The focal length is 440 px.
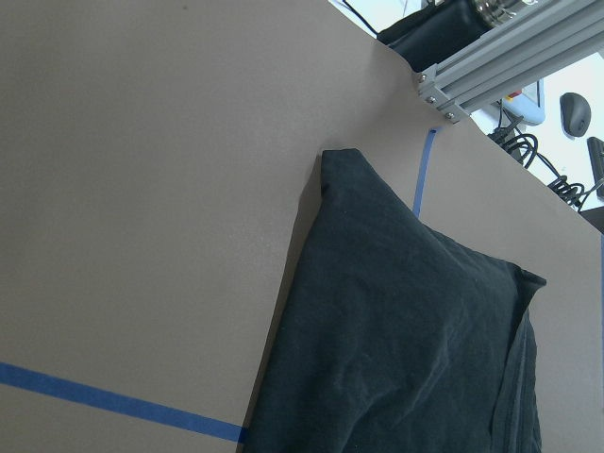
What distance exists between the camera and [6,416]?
0.755 ft

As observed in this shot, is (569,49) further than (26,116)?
Yes

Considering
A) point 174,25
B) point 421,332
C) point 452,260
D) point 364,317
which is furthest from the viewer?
point 452,260

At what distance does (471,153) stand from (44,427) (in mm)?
492

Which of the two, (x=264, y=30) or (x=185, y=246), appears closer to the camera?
(x=185, y=246)

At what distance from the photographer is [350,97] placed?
431 mm

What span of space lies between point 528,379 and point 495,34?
364 millimetres

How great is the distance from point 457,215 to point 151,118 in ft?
1.105

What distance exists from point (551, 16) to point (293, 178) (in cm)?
25.9

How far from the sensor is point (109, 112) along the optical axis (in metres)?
0.296

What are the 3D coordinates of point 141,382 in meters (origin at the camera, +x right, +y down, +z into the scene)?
(-0.100, 0.096, 0.271)

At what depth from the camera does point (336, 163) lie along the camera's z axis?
0.391 m

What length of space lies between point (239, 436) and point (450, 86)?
0.393m

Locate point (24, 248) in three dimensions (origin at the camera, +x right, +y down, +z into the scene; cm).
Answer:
(-16.0, 1.2, 25.2)

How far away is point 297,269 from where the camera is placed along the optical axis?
350mm

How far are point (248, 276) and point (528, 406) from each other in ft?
1.154

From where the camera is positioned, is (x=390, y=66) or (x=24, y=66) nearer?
(x=24, y=66)

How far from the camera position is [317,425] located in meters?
0.324

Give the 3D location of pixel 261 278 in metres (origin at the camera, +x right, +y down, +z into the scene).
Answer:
(-0.031, 0.038, 0.333)

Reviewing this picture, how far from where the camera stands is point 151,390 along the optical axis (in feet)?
0.896

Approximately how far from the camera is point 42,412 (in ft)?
0.786

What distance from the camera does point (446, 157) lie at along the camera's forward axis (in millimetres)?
498

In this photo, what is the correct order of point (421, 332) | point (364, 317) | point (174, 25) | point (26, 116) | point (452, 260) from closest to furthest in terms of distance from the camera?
point (26, 116) → point (174, 25) → point (364, 317) → point (421, 332) → point (452, 260)
